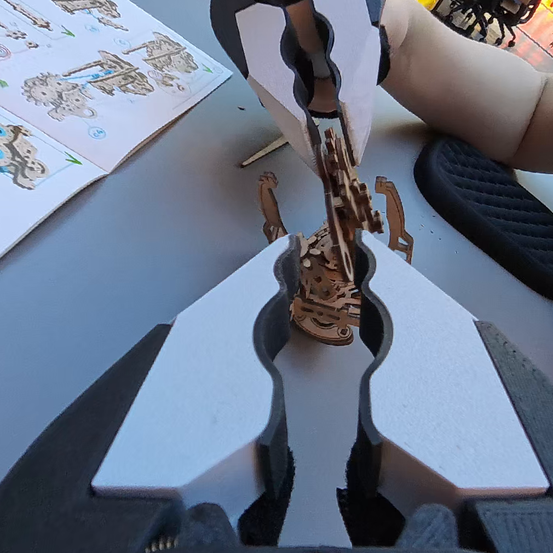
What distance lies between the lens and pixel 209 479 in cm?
6.7

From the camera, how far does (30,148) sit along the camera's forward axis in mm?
221

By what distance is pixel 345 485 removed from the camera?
194mm

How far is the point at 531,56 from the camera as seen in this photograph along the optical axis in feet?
14.520

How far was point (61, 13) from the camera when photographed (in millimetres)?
294

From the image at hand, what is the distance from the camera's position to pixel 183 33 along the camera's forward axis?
1.120ft

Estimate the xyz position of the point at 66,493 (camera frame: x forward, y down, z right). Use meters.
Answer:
(0.068, 0.031, -0.029)

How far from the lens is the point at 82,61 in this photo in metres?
0.276

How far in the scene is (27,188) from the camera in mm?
207

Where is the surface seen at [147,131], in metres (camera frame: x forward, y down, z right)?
(0.262, -0.083, -0.070)

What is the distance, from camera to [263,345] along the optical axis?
0.315 ft

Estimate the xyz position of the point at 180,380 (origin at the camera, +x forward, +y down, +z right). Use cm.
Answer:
(8.4, 1.9, -1.7)
